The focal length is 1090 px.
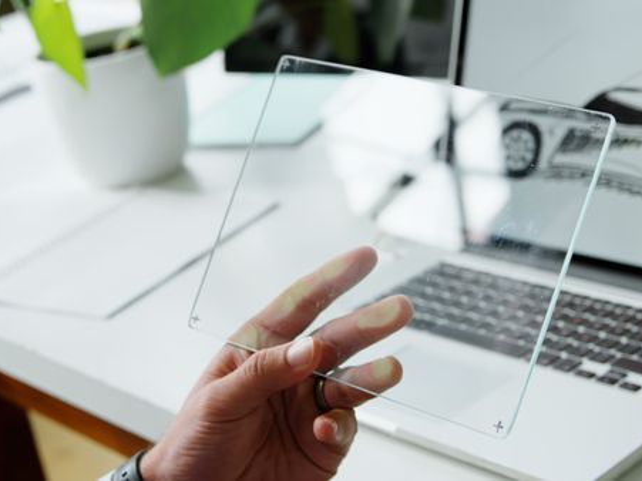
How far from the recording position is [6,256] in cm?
109

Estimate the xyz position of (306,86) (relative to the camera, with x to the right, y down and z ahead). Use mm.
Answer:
(-12, -134, 948)

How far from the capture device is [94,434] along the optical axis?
40.1 inches

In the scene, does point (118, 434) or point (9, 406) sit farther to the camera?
point (9, 406)

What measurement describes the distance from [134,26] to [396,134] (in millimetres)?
443

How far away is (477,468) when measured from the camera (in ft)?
2.49

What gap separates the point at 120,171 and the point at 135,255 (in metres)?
0.16

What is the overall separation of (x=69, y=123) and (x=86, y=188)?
0.29ft

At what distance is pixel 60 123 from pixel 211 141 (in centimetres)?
19

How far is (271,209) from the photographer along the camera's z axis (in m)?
1.07

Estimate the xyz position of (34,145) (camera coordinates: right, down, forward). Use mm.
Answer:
(-349, -116, 1349)

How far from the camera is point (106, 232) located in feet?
3.68

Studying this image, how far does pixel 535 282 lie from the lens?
79 centimetres

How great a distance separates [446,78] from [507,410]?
55cm

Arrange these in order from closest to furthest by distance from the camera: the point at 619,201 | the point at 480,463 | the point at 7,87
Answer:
the point at 480,463 → the point at 619,201 → the point at 7,87

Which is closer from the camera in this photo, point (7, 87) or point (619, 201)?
point (619, 201)

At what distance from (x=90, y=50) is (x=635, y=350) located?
70 centimetres

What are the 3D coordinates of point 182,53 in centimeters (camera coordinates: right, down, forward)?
(-13, -18, 104)

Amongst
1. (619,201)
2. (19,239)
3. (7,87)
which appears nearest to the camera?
(619,201)

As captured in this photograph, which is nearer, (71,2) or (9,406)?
(9,406)

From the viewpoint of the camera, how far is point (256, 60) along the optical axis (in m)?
1.24

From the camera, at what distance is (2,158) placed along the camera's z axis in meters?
1.32

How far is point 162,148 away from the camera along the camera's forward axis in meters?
1.21
